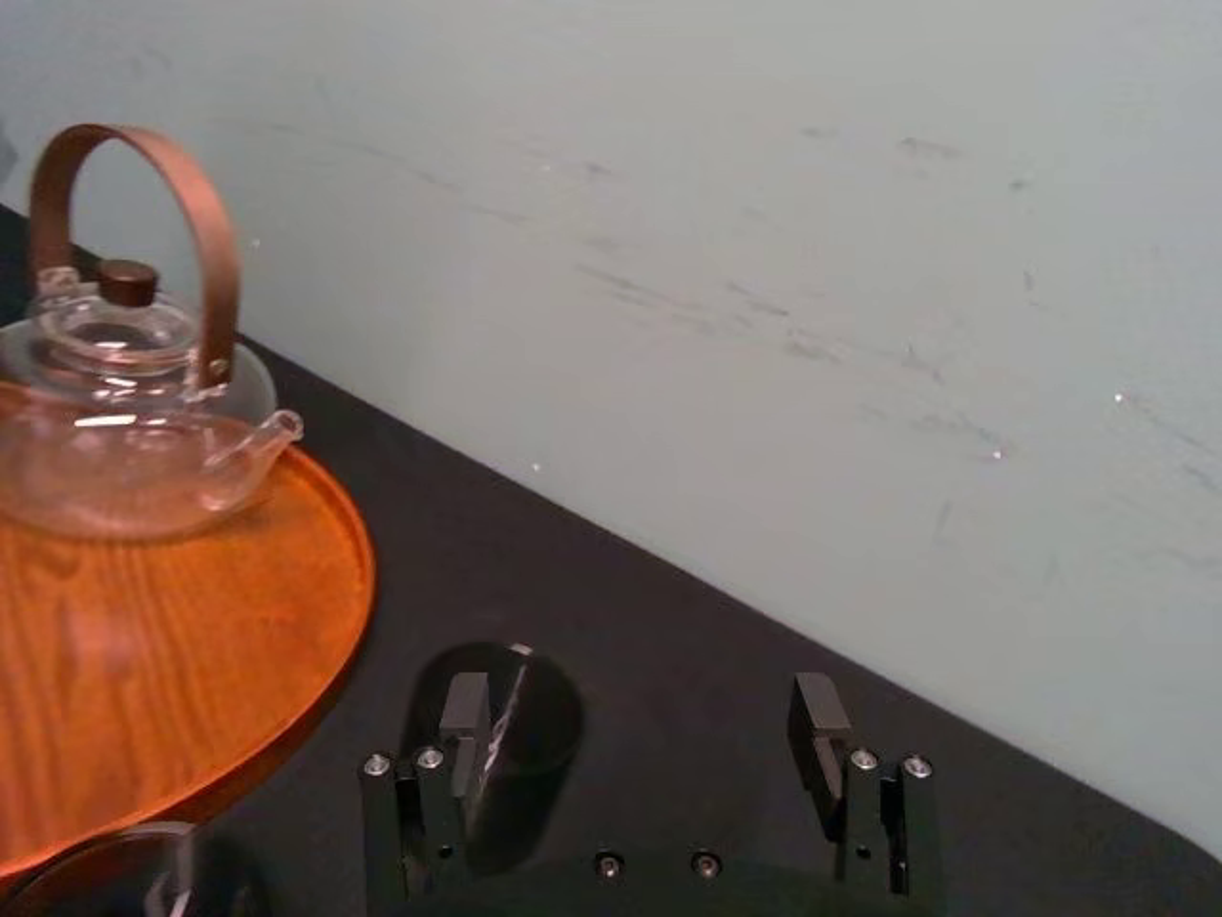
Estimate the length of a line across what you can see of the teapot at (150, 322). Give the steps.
Real span: about 18.9 cm
Edges: (150, 132), (150, 537)
Span in the image = 537 - 132 = 405 px
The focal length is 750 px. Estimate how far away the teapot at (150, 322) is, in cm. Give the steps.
Distance = focal length * real span / span in the image = 750 * 18.9 / 405 = 35.0 cm
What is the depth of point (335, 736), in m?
0.320
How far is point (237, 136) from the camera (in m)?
0.595
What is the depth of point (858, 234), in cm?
42.9
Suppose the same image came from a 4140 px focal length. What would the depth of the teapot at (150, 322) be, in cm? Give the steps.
Distance = focal length * real span / span in the image = 4140 * 18.9 / 405 = 193.2 cm
